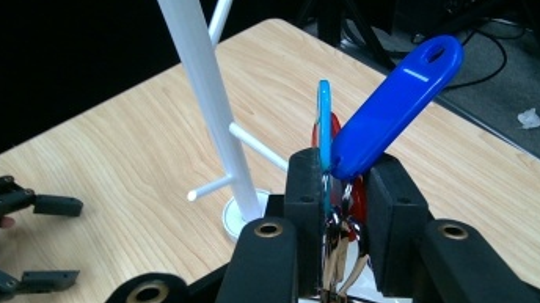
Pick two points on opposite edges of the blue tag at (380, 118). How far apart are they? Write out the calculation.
Actual size ≈ 4.7 cm
Opposite edges: (331, 171), (455, 40)
Size in the image = √((455 - 331)² + (171 - 40)²) = 180 px
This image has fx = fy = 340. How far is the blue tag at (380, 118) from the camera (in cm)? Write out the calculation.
Depth = focal length · actual size / size in the image = 340 · 4.7 / 180 = 8.9 cm
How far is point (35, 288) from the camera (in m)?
0.285
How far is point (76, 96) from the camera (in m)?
1.102
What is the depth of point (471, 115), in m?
1.308
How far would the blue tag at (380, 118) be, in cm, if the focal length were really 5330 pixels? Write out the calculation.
Depth = focal length · actual size / size in the image = 5330 · 4.7 / 180 = 139.2 cm
